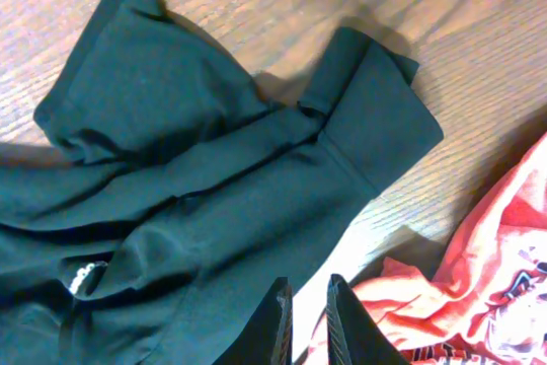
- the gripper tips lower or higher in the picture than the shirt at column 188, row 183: Lower.
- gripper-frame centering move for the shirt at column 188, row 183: Left: 9.9 cm, down: 4.4 cm.
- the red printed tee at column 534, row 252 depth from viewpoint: 25.7 cm.
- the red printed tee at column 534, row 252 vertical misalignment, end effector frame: Down: 8.7 cm.
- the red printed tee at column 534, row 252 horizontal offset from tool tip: Right: 17.9 cm.
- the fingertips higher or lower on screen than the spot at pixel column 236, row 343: Higher.
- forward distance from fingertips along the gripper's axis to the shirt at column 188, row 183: 17.5 cm.
